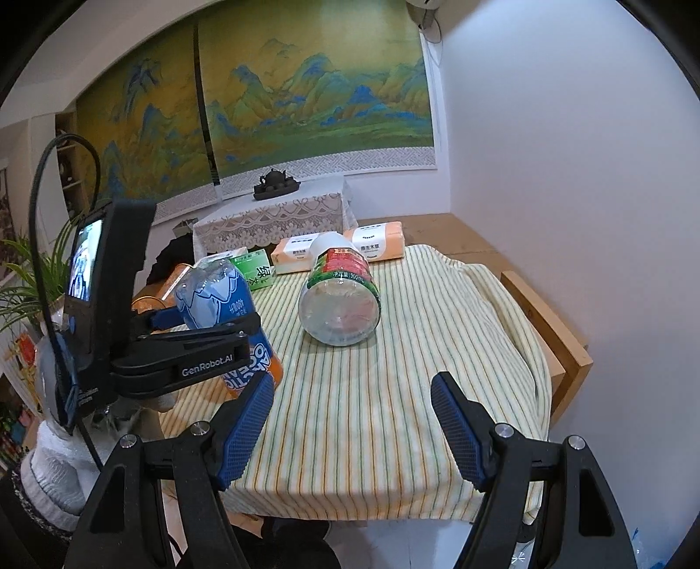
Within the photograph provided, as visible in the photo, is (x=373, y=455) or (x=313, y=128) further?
(x=313, y=128)

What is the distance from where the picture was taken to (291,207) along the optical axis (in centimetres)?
105.6

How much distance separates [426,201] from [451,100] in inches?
28.87

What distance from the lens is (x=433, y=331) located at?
0.982 ft

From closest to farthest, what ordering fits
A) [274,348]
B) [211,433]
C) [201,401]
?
1. [211,433]
2. [201,401]
3. [274,348]

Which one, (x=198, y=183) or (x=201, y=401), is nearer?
(x=201, y=401)

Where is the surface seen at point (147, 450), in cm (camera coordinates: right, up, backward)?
(-6.9, -5.0, -6.1)

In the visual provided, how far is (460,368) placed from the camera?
24.7cm

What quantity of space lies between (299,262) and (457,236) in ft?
3.840

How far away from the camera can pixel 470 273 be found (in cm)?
42.7

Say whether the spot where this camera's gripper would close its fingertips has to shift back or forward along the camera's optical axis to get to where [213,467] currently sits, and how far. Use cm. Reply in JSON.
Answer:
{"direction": "back", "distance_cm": 6.9}

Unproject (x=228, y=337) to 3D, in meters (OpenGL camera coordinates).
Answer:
(-0.075, -0.021, -0.152)

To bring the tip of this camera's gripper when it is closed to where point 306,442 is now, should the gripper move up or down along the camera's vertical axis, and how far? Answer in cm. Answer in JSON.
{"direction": "down", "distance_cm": 7.9}

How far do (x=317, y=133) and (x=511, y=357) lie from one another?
5.593 ft

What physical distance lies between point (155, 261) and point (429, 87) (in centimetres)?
249.2

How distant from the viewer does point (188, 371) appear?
0.119 meters

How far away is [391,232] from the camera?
43.7 centimetres

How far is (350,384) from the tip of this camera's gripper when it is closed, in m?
0.130

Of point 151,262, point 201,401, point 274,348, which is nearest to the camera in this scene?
point 201,401

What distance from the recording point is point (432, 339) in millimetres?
289

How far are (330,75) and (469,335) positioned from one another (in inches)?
69.44

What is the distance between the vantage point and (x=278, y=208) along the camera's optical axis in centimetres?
105.9

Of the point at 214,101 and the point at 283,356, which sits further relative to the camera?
the point at 214,101

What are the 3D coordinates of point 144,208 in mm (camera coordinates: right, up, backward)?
(-101, 46, -97)

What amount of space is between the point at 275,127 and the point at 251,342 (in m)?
1.721

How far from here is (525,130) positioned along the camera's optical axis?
2.334ft

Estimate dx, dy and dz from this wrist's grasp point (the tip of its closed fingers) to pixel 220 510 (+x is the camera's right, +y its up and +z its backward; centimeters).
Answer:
(-3.3, -1.4, 8.3)
